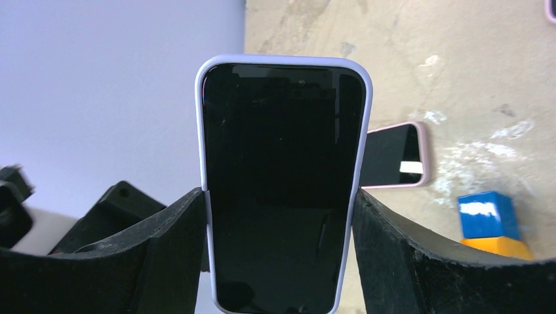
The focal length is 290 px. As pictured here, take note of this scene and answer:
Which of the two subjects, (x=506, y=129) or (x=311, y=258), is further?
(x=506, y=129)

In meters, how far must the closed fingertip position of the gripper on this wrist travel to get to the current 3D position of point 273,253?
0.022

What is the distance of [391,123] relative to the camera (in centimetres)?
35.7

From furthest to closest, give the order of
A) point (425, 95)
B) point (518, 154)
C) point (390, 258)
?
point (425, 95)
point (518, 154)
point (390, 258)

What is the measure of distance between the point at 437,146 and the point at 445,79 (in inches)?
2.85

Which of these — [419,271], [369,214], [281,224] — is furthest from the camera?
[281,224]

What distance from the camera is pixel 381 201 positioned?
1.216ft

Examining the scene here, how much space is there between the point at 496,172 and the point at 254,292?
0.813 feet

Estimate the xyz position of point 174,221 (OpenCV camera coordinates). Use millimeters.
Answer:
(-37, 21, 98)

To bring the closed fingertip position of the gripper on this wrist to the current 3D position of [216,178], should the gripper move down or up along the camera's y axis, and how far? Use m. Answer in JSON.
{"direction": "up", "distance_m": 0.018}

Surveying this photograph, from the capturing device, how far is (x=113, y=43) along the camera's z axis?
2.001 ft

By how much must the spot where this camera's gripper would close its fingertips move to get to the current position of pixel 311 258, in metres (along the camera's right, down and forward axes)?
(0.017, 0.025, 0.002)

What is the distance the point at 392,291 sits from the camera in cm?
9.3

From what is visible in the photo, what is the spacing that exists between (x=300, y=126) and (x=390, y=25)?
1.021 feet

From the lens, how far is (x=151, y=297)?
0.080 metres

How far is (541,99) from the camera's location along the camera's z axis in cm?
23.6

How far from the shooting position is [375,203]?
12.0 cm

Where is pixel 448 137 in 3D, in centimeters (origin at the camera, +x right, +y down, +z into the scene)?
(17.5, -2.5, 30.0)

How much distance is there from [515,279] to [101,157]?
2.337 feet

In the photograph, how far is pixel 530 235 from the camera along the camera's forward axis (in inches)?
9.55

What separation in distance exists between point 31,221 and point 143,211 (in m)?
0.066

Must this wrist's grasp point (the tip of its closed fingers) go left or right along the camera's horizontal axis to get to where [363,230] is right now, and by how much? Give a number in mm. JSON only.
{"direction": "right", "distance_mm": 37}

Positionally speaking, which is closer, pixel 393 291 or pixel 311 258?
pixel 393 291

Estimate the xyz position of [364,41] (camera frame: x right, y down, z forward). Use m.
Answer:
(0.113, -0.166, 0.392)

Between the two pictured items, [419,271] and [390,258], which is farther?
[390,258]

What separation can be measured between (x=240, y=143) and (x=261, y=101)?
0.021m

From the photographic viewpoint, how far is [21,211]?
174mm
